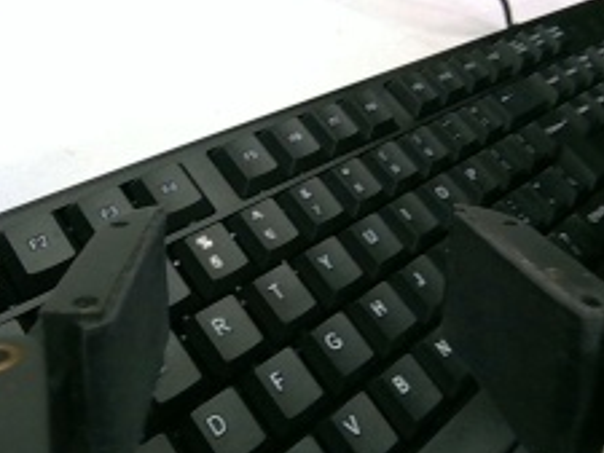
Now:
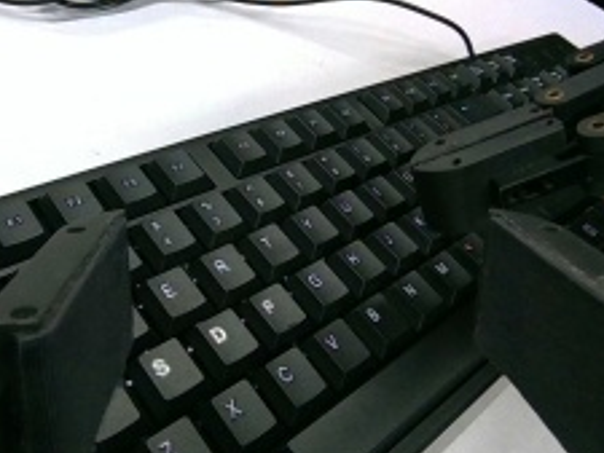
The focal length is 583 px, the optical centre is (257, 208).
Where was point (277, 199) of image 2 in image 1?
[290, 230]
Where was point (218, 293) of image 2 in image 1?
[217, 364]
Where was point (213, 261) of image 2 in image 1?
[210, 319]
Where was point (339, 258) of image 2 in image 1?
[361, 308]
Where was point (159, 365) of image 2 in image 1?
out of view
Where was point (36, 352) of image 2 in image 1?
on the gripper
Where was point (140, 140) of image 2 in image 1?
[125, 135]
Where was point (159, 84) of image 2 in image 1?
[149, 58]
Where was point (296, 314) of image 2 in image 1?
[311, 392]
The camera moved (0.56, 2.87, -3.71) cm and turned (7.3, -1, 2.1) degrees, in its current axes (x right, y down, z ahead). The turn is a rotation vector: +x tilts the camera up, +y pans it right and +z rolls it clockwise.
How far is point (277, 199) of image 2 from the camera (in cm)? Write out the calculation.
In image 1: (290, 230)
Lens distortion: small
Corrected for the turn = (290, 230) rotated by (-7.3, 1, -2.1) degrees = (303, 304)
Disparity in y = 304 - 199 = 105 px
Pixels from centre = 304 - 208 = 96 px
Depth = (focal length * move down - pixels from centre * move ahead) / disparity = (583 * 2.87 - 96 * (-3.71)) / 105 = (1673.21 - (-356.16)) / 105 = 2029.37 / 105 = 19.3 cm
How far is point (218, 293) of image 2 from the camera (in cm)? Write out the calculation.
In image 1: (217, 364)
Lens distortion: small
Corrected for the turn = (217, 364) rotated by (-7.3, 1, -2.1) degrees = (233, 448)
Disparity in y = 448 - 293 = 155 px
Pixels from centre = 448 - 208 = 240 px
Depth = (focal length * move down - pixels from centre * move ahead) / disparity = (583 * 2.87 - 240 * (-3.71)) / 155 = (1673.21 - (-890.4)) / 155 = 2563.61 / 155 = 16.5 cm
